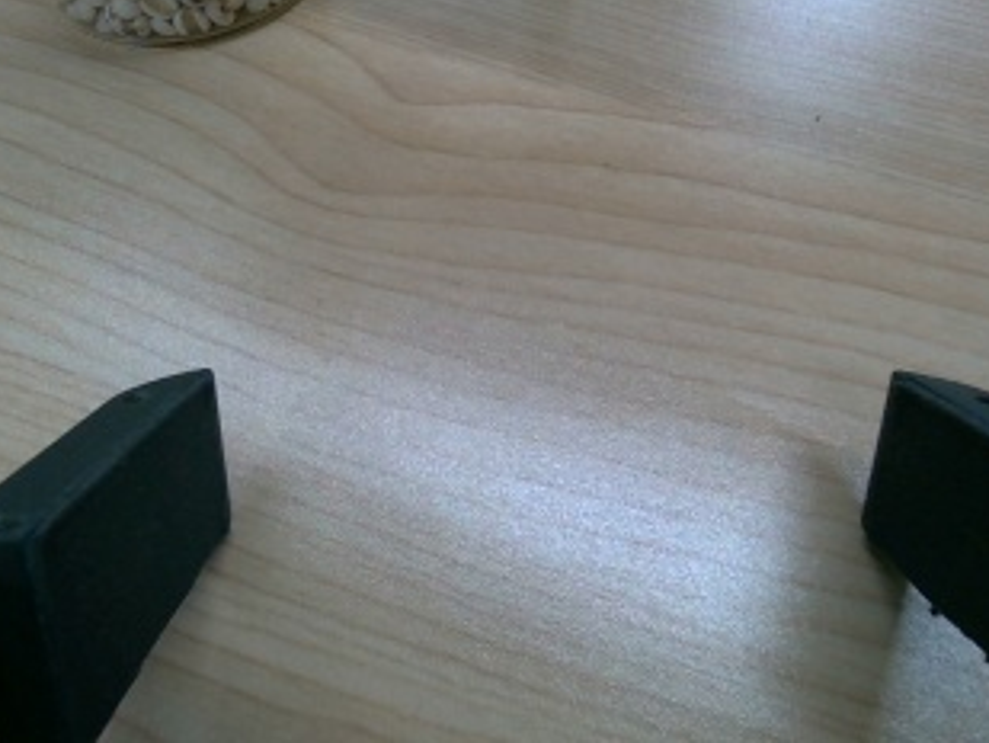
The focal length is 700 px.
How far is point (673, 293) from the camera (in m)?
0.116
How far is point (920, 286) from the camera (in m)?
0.117
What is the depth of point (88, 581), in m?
0.060
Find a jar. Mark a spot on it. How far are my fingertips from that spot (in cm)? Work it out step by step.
Where the fingertips would meet: pixel (536, 398), depth: about 11.2 cm
Jar: pixel (152, 11), depth: about 13.6 cm
Forward = object depth - fingertip depth = 13.6 - 11.2 = 2.4 cm
Right of the fingertips: about -7.4 cm
Down from the fingertips: about -7.5 cm
Distance = sqrt(forward^2 + right^2 + down^2) = sqrt(2.4^2 + (-7.4)^2 + (-7.5)^2) = 10.8 cm
